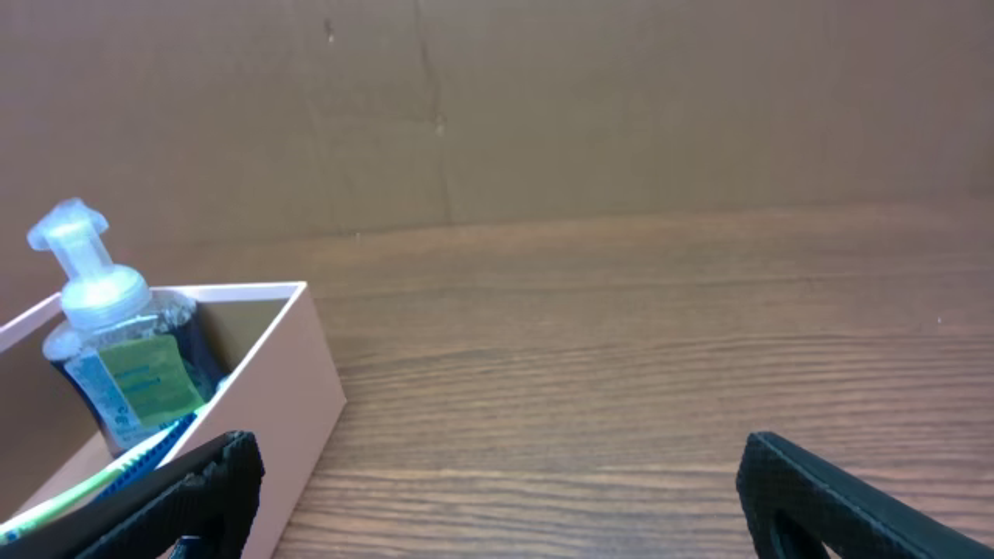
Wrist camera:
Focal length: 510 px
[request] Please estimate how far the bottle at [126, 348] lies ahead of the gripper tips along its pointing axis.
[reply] 180mm
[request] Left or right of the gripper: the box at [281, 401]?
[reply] Left
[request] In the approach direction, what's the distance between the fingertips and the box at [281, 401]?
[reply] 158mm
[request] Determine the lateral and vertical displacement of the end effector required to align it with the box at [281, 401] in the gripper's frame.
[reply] Left by 121mm, then down by 111mm
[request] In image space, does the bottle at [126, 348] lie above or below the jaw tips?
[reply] Above
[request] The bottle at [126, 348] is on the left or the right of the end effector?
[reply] Left
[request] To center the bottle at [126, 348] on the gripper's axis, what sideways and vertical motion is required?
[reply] Left by 219mm, then down by 91mm
